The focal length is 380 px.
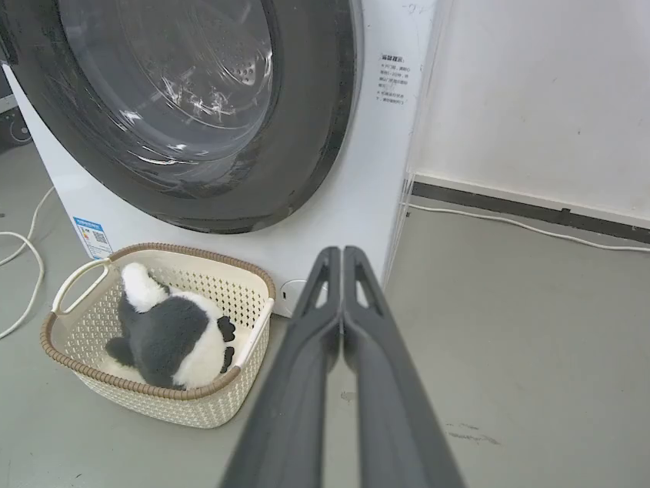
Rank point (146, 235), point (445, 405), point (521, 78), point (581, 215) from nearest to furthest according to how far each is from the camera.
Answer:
point (445, 405) < point (146, 235) < point (521, 78) < point (581, 215)

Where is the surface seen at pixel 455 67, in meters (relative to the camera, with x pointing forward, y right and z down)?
(0.826, 0.290, -0.395)

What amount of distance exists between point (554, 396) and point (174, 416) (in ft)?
1.98

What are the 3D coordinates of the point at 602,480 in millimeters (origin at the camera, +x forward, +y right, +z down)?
(529, 400, 342)

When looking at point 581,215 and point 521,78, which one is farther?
point 581,215

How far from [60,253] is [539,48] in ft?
3.70

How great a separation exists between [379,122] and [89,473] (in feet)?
1.97

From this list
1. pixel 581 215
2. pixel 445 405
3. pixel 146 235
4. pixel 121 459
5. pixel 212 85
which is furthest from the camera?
pixel 581 215

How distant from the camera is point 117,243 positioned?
28.32 inches

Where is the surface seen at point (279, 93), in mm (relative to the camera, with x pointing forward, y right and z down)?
(388, -48, -156)

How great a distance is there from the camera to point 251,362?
533mm

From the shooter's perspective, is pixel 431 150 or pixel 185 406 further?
pixel 431 150

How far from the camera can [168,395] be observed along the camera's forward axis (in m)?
0.46

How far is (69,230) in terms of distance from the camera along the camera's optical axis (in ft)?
3.00

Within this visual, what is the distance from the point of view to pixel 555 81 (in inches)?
30.85

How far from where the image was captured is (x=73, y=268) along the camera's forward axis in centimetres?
81.6

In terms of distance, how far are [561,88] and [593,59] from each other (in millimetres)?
75

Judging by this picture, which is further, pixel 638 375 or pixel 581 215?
pixel 581 215

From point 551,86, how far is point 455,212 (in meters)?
0.37

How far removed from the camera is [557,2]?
69.9cm

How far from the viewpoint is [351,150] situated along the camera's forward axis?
1.440 feet

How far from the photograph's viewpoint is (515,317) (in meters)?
0.75

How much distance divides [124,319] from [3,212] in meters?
0.64
